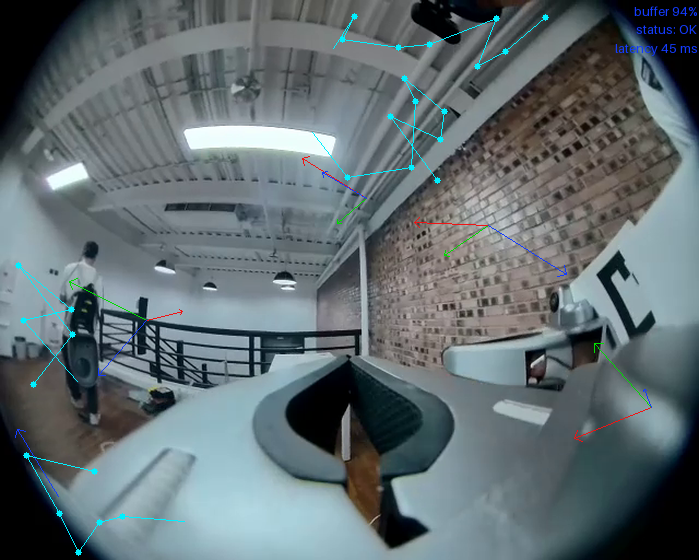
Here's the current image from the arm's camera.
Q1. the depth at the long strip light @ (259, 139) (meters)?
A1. ~0.90 metres.

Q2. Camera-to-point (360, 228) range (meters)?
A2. ~2.44 metres.

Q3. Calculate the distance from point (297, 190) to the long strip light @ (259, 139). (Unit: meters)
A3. ~1.27 metres.

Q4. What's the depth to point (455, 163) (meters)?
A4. ~1.02 metres.

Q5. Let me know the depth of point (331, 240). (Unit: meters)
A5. ~4.12 metres.

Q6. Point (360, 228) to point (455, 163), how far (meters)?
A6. ~1.59 metres.

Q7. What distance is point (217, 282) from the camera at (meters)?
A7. ~4.96 metres.

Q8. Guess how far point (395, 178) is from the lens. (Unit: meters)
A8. ~2.01 metres.

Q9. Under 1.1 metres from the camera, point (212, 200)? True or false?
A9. False.

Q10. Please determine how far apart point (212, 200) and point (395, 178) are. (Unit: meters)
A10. ~2.57 metres.

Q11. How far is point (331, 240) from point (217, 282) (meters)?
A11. ~4.44 metres.

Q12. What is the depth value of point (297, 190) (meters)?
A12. ~2.14 metres.

